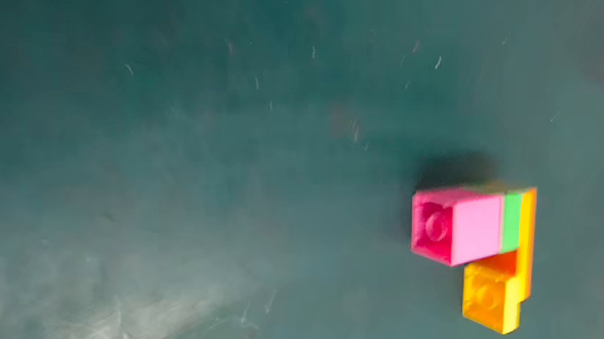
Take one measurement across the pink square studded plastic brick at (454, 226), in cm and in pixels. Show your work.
Physical span ≈ 4.8 cm
Edges: (412, 225), (501, 228)
Apparent span = √((501 - 412)² + (228 - 225)²) = 89 px
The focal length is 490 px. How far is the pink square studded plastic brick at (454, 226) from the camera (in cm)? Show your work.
Depth = focal length · physical span / apparent span = 490 · 4.8 / 89 = 26.4 cm
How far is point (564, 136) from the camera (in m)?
0.35
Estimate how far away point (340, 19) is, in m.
0.24
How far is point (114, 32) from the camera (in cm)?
18.4
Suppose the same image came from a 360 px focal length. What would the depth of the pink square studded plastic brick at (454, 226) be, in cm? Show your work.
Depth = focal length · physical span / apparent span = 360 · 4.8 / 89 = 19.4 cm
